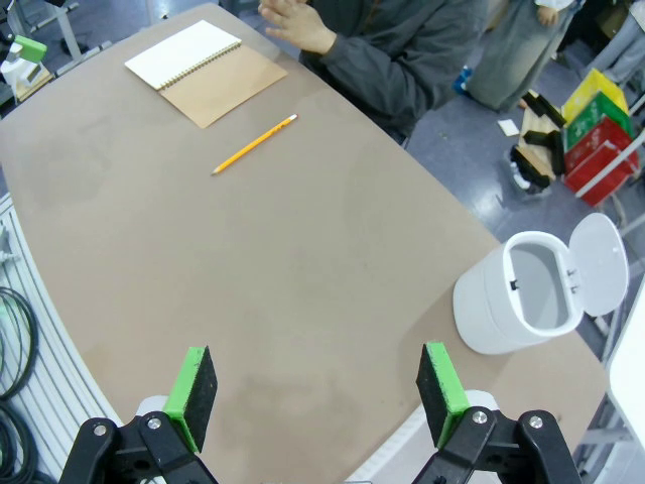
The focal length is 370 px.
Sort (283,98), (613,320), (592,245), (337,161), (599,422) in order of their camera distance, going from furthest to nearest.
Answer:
(613,320) > (599,422) > (283,98) > (337,161) > (592,245)

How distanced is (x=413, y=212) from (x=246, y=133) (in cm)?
29.7

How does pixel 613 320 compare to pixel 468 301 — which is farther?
pixel 613 320

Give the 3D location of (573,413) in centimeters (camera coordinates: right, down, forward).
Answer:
(40.8, 26.4, 45.1)

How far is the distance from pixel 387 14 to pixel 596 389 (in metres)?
0.750

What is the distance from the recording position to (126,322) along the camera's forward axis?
0.431 meters

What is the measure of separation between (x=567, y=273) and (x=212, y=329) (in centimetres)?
46.6

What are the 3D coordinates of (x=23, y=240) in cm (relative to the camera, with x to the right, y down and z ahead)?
(-62.5, -2.2, 58.3)

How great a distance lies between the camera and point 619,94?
1.707 meters

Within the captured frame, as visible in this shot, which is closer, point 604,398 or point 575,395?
point 575,395

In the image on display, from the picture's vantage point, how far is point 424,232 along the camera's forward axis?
0.541 m

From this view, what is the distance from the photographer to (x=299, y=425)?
41.4cm

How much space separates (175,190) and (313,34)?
34.4 centimetres

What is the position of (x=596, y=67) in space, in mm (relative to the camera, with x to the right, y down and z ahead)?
(2590, -1741, 2431)

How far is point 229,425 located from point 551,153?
2269 mm

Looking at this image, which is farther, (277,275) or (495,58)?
(495,58)

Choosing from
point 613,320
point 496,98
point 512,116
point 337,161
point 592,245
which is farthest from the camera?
point 512,116

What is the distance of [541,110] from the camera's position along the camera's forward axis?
2.063 metres

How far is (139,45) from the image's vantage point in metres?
0.640

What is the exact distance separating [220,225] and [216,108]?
0.229 meters

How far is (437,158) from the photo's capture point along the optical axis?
5.769ft

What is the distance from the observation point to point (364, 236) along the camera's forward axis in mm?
525

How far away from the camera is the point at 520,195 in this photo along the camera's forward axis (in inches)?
68.94
